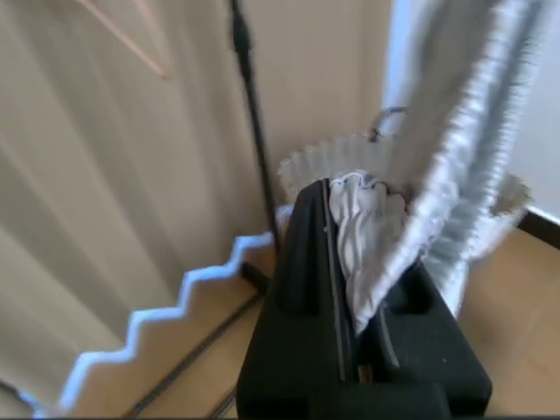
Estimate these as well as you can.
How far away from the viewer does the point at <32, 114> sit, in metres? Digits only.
0.679
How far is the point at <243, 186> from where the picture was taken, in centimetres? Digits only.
110.6
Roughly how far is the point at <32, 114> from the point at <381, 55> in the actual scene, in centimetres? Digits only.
96.4
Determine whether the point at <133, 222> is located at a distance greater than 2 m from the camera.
nope
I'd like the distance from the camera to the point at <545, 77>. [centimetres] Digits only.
101.3
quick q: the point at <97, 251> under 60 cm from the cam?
nope
